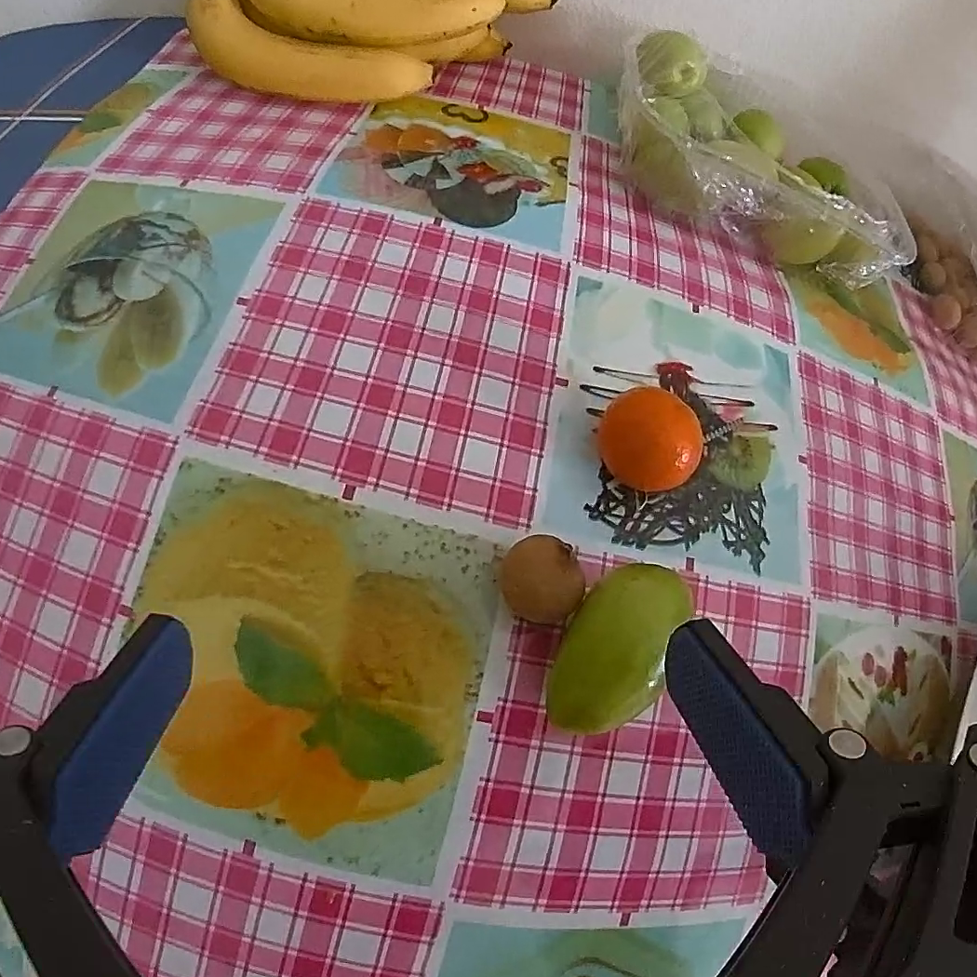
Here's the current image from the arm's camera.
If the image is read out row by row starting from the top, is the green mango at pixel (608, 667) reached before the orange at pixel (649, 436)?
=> no
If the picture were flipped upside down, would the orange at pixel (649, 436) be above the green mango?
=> no
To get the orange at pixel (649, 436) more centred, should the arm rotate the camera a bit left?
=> no
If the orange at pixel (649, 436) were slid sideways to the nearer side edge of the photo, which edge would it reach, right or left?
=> right
